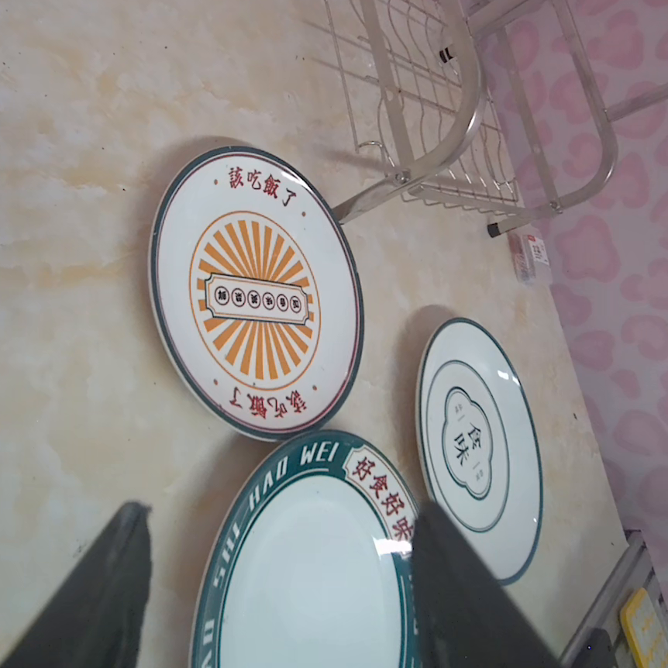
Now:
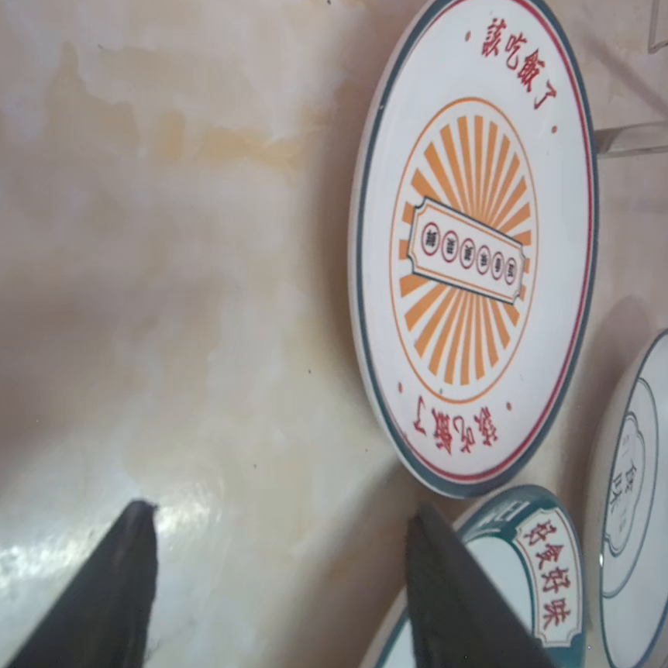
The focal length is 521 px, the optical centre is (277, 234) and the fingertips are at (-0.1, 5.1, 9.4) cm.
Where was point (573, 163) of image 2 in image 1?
[323, 231]
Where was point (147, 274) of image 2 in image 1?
[44, 344]
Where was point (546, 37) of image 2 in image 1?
[274, 167]
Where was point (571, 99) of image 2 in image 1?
[307, 194]
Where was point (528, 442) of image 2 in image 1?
[331, 406]
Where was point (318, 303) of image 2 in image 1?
[151, 344]
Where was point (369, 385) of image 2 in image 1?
[186, 383]
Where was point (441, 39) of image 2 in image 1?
[194, 188]
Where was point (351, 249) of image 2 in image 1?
[154, 312]
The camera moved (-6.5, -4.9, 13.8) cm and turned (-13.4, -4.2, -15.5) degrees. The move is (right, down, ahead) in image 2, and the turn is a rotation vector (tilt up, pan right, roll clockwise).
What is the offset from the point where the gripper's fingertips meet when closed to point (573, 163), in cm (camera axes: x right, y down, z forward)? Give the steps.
In image 1: (323, 231)
Lens distortion: small
Without the rotation = (323, 231) rotated by (13.4, 4.2, 15.5) degrees = (379, 126)
Disparity in x = 379 - 573 = -194 px
Pixels from centre = 379 - 277 = 102 px
Depth = (focal length * move right - pixels from centre * move ahead) / disparity = (521 * (-6.5) - 102 * 13.8) / (-194) = (-3386.5 - 1407.6) / (-194) = -4794.1 / (-194) = 24.7 cm
Right of the camera: about 14.1 cm
Down from the camera: about -3.2 cm
From the fingertips = (right, down, depth) - fingertips = (14.1, -3.2, 24.7) - (-0.1, 5.1, 9.4) = (14.2, -8.3, 15.3) cm
Between the fingers? no
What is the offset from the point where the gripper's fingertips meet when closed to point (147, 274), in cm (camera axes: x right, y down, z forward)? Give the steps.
In image 1: (44, 344)
Lens distortion: small, but non-square pixels can throw off triangulation
Depth by eye: about 12.4 cm
Right of the camera = (x - centre x) * depth / focal length = (147 - 277) * 12.4 / 521 = -3.1 cm
Down from the camera = (y - centre y) * depth / focal length = (274 - 234) * 12.4 / 521 = 1.0 cm
From the fingertips = (right, down, depth) - fingertips = (-3.1, 1.0, 12.4) - (-0.1, 5.1, 9.4) = (-3.0, -4.1, 3.0) cm
Between the fingers? no
